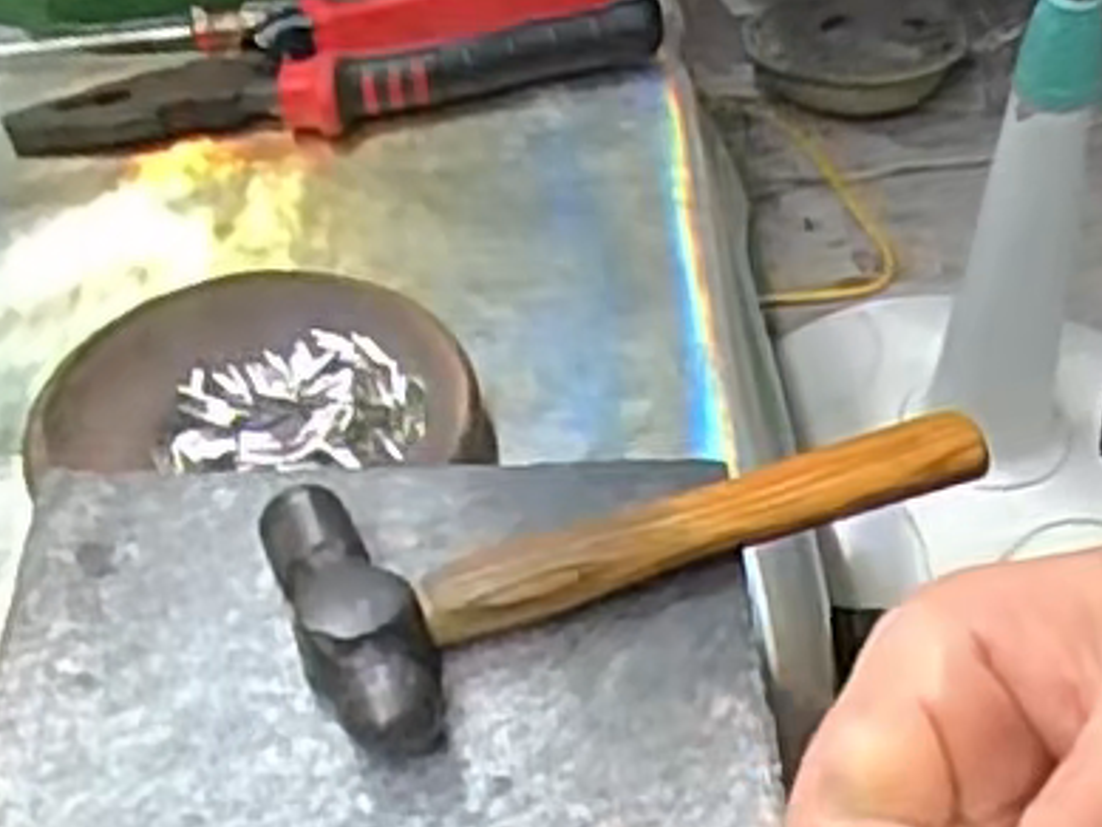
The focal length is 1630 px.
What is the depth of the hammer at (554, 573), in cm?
34.4
